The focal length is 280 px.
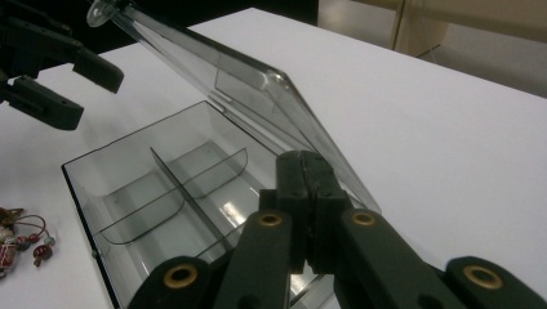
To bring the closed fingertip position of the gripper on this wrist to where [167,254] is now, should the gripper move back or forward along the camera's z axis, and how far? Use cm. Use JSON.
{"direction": "forward", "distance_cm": 8.2}

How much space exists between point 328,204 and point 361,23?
2072mm

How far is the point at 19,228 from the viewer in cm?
21.9

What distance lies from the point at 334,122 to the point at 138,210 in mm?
200

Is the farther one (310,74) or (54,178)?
(310,74)

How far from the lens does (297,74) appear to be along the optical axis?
1.232 feet

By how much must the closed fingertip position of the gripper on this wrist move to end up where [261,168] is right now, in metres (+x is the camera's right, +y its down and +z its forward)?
(-0.019, 0.005, 0.124)

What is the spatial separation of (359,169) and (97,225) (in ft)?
0.67

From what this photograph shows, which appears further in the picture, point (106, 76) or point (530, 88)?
point (530, 88)

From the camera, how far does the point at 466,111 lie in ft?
0.97

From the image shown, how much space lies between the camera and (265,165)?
0.23 m

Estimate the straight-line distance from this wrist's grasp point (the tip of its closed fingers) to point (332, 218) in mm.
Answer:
40

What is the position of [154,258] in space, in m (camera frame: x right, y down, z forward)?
(-0.082, 0.072, 0.193)

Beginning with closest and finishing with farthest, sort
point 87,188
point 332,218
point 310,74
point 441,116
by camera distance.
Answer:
point 332,218 < point 87,188 < point 441,116 < point 310,74

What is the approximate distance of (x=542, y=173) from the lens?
0.23 m

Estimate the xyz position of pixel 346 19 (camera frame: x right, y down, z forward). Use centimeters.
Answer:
(50.5, -92.6, 192.0)

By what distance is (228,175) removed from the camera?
9.31 inches

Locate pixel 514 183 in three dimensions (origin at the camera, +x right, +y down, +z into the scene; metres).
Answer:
(0.193, 0.023, 0.222)

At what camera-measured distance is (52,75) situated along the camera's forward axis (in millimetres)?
422

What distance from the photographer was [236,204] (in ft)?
0.73

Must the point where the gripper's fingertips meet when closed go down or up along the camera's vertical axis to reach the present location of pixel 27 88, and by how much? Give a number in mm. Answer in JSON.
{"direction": "up", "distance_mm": 50}

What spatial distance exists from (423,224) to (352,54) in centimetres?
28.4

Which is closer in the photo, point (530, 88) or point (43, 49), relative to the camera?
point (43, 49)

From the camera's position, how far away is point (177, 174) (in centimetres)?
25.1

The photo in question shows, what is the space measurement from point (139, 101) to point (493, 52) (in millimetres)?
1661

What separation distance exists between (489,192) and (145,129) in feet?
0.92

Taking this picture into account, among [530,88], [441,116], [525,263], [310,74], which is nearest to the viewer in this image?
[525,263]
